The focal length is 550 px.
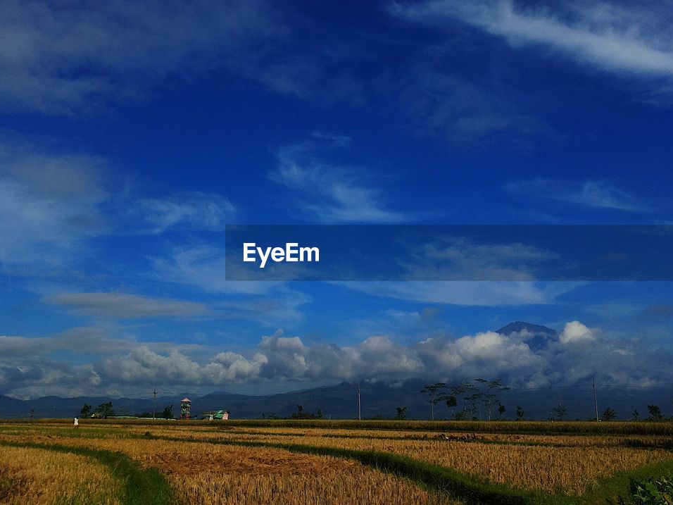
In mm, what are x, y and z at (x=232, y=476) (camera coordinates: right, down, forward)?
(-4400, 9545, 23780)

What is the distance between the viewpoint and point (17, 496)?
66.8ft

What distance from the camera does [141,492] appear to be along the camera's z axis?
22237 millimetres

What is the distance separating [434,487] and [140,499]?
438 inches

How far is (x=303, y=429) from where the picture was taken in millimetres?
74889

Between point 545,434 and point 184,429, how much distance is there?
42.6m

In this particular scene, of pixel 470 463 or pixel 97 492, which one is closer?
pixel 97 492

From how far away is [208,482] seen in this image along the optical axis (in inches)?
877

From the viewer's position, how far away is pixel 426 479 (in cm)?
2368

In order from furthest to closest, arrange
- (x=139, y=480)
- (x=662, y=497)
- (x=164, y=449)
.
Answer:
1. (x=164, y=449)
2. (x=139, y=480)
3. (x=662, y=497)

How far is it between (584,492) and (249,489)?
1162cm

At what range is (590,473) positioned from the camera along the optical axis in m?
21.7

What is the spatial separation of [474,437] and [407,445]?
15585 millimetres

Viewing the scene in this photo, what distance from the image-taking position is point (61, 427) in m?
77.7

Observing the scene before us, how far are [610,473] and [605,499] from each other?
5.37 m

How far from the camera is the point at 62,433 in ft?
193

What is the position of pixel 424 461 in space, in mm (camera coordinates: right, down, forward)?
(4296, 10198, 26789)

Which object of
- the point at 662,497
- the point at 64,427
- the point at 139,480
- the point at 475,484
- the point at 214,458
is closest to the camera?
the point at 662,497

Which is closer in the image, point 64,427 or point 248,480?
point 248,480

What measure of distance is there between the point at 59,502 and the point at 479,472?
16044mm

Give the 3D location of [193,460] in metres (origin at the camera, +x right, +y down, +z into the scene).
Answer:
(-7.85, 11.47, 30.80)

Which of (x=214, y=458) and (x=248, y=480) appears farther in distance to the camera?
(x=214, y=458)

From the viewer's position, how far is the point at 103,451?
3715cm
